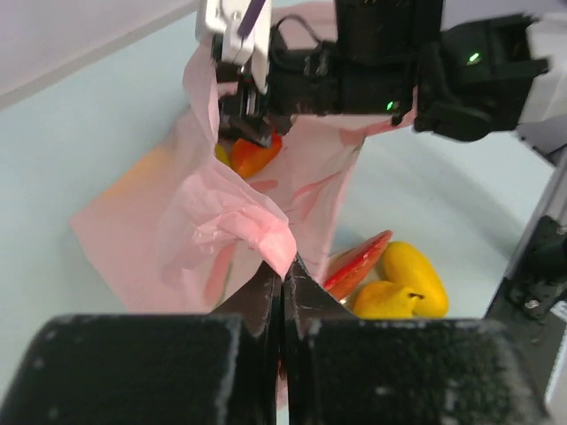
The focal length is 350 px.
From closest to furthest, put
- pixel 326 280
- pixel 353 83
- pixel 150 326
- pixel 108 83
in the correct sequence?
pixel 150 326, pixel 353 83, pixel 326 280, pixel 108 83

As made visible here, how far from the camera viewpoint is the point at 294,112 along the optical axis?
30.8cm

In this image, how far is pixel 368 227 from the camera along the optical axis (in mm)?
523

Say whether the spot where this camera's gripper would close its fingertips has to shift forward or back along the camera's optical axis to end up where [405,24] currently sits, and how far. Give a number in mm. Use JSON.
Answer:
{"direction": "forward", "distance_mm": 75}

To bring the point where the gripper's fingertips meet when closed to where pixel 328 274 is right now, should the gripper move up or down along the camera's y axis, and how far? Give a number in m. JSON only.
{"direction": "down", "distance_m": 0.053}

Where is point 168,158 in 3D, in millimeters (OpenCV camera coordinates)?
(-165, -79, 483)

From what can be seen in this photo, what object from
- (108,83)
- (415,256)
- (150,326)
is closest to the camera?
(150,326)

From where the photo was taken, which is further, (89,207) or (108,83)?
(108,83)

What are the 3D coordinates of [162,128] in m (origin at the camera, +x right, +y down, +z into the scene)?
(-0.182, -0.127, 0.506)

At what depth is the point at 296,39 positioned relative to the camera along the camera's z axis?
357mm

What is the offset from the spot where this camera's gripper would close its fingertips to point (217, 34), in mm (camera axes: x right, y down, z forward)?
(-41, -130, 65)

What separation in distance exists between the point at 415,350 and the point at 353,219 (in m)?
0.498

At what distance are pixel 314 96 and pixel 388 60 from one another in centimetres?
6.7

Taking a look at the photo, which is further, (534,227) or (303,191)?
(534,227)

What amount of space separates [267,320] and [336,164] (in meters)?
0.342

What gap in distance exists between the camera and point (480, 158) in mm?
640

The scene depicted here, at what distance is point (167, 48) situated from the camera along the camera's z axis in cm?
57.2

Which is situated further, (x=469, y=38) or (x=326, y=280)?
(x=326, y=280)

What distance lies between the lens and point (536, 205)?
628mm

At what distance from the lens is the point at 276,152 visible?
1.423 ft

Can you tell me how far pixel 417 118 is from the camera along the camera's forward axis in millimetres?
269

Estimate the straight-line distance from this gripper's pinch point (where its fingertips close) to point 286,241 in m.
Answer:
0.029

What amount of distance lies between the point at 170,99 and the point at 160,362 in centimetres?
55.9

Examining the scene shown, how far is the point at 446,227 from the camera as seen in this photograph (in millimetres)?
559

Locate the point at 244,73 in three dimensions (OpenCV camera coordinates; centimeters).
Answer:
(-3.0, -10.3, 24.8)

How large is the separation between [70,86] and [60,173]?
14.6 centimetres

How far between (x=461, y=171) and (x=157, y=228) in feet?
1.694
